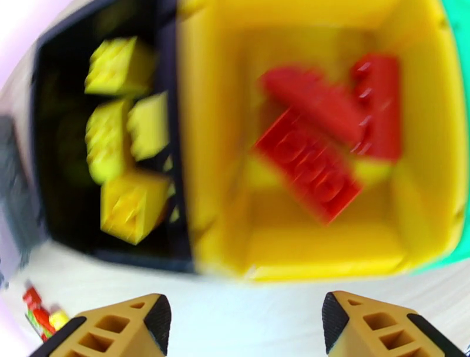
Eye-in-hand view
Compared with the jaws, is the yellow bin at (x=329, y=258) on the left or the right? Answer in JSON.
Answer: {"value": "right"}
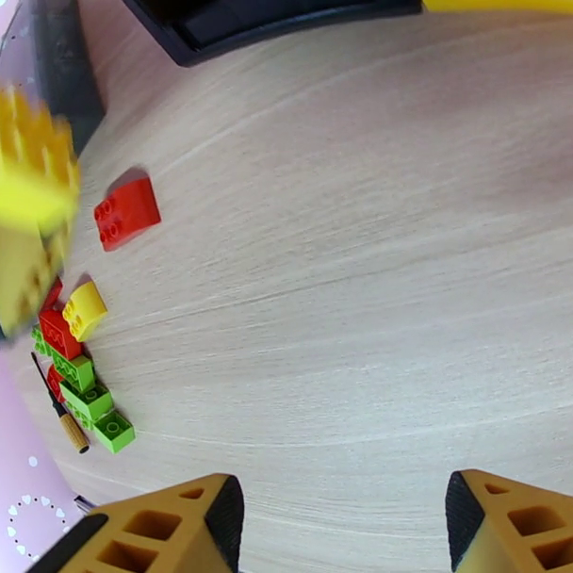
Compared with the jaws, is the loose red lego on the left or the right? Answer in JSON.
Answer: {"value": "left"}
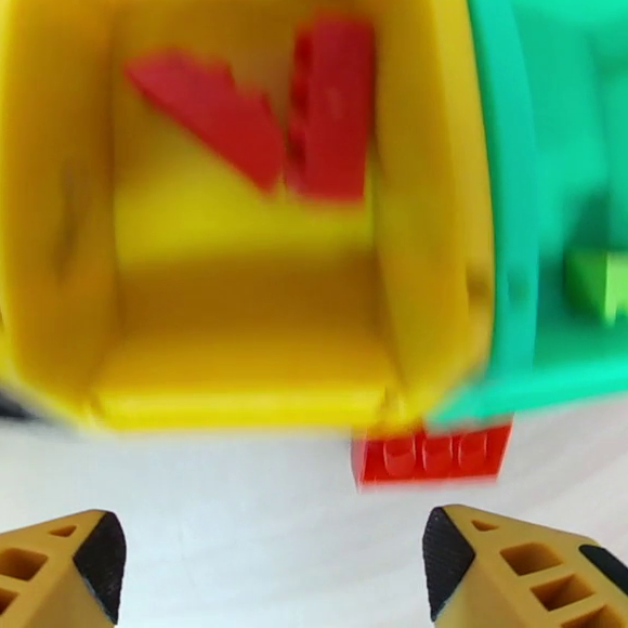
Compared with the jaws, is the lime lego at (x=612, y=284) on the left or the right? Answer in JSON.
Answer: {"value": "right"}
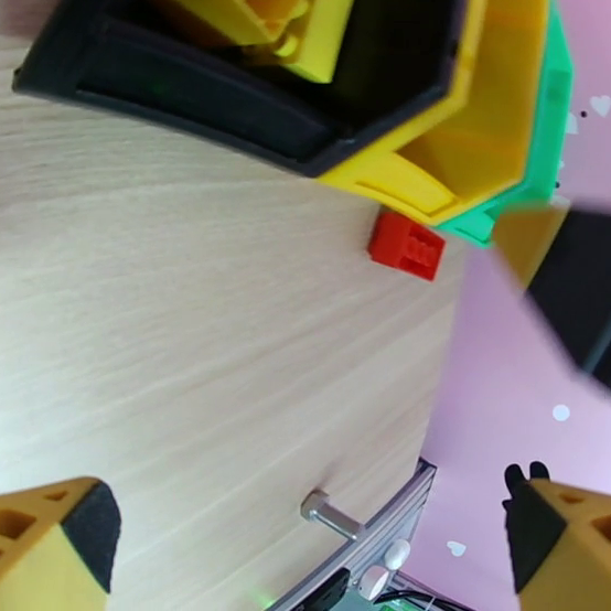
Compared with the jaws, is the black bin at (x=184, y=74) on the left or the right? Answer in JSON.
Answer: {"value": "left"}
